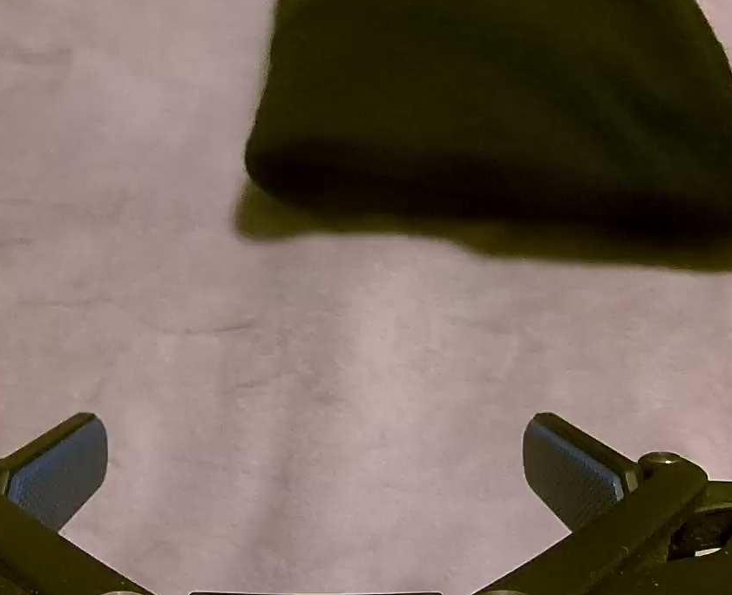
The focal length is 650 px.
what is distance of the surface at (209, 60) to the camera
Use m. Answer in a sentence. Measured from the camera, the surface at (209, 60) is 0.363 meters away.
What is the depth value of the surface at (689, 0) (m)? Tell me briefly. The surface at (689, 0) is at a depth of 0.343 meters.
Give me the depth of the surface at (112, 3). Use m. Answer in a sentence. The photo places the surface at (112, 3) at a depth of 0.393 meters.
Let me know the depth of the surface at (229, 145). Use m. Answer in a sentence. From where the picture was taken, the surface at (229, 145) is about 0.324 meters away.
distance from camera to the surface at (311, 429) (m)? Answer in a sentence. The distance between the lens and the surface at (311, 429) is 0.244 meters.
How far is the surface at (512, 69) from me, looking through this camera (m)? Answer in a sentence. The camera is separated from the surface at (512, 69) by 0.285 meters.
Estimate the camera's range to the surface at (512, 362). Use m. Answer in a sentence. The surface at (512, 362) has a depth from the camera of 0.269 meters.
